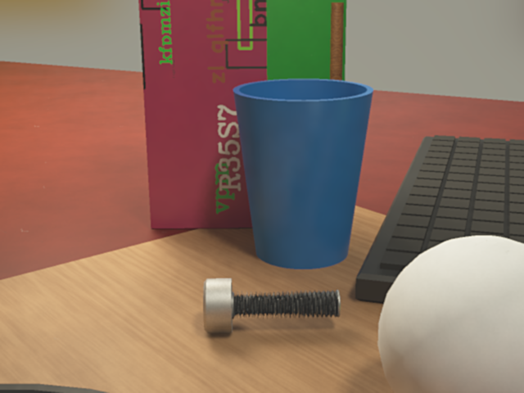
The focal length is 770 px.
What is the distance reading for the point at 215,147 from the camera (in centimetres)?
43.7

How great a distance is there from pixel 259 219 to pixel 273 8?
135.5 centimetres

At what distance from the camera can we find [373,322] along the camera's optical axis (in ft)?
1.094

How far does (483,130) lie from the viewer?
0.707 meters

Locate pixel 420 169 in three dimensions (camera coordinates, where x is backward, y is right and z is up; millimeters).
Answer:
(-510, 105, 18)

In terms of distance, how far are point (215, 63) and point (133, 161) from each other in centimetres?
20.5

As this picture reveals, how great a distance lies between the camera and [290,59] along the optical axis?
1713 mm

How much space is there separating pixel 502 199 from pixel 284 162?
15.1cm

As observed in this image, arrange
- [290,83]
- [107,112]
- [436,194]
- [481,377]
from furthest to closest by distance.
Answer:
[107,112] > [436,194] > [290,83] > [481,377]

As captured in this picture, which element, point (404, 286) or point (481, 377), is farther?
point (404, 286)

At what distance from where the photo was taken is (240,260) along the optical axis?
40.4 cm

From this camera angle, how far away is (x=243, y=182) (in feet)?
1.454

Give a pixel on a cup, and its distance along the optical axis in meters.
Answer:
(302, 166), 0.369 meters

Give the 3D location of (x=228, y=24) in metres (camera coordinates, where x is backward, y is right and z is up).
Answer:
(-0.417, -0.018, 0.094)

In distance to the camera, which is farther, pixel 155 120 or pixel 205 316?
pixel 155 120

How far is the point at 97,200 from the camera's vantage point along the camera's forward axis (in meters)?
0.510

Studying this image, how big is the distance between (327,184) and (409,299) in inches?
5.82

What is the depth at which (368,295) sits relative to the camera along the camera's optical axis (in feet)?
1.149
